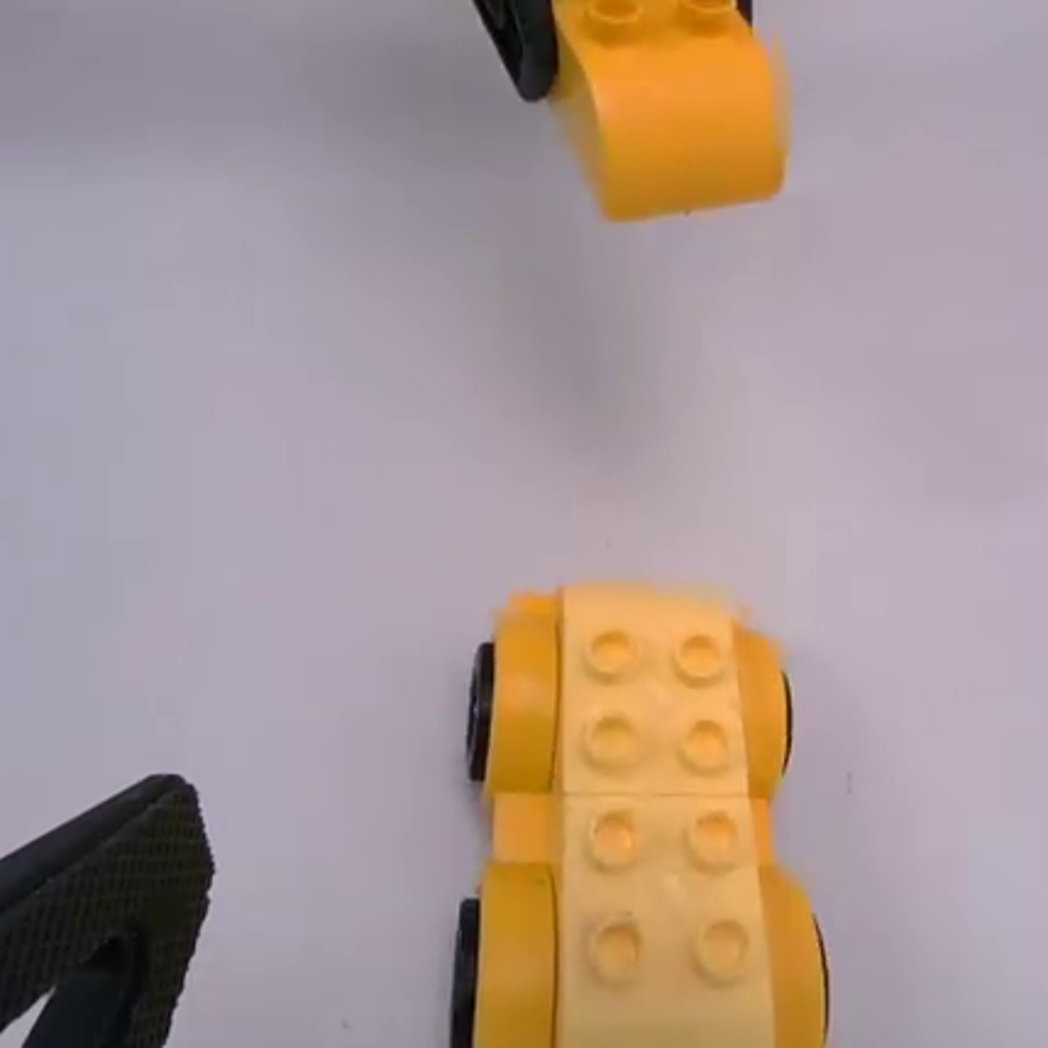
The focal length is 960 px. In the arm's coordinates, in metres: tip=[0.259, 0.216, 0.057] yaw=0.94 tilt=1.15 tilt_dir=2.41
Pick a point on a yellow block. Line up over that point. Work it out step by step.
Yellow block: at (668, 96)
Going straight down, the gripper lands at: (577, 965)
Error right in the image ≈ -0.002 m
Error up in the image ≈ 0.108 m
Image right, in the arm's axes = (cos(yaw), sin(yaw)) = (cos(0.94), sin(0.94)) = (0.590, 0.808)
Image up, in the arm's axes = (-sin(yaw), cos(yaw)) = (-0.808, 0.590)
Move = error right × image right + error up × image up = -0.002 × (0.590, 0.808) + 0.108 × (-0.808, 0.590) = (-0.088, 0.062) m
New position = tip + move = (0.259, 0.216) + (-0.088, 0.062) = (0.171, 0.278) m
Distance to move = √((-0.088)² + 0.062²) = 0.108 m
Lined up before moving (within 0.02 m)? 0.108 ≥ 0.02, so no
